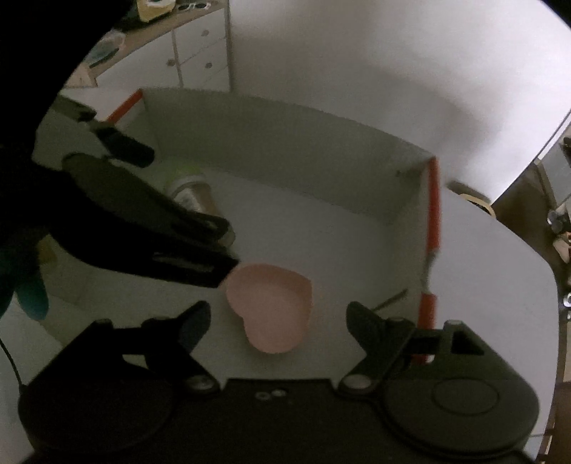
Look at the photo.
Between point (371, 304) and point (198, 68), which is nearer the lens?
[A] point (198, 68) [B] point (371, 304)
B
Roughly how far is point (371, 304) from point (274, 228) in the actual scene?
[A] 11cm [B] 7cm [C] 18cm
A
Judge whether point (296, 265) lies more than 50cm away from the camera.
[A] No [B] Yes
A
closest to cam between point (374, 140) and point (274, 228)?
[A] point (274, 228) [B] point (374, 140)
B
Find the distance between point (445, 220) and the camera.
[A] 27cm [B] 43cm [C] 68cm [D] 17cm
A
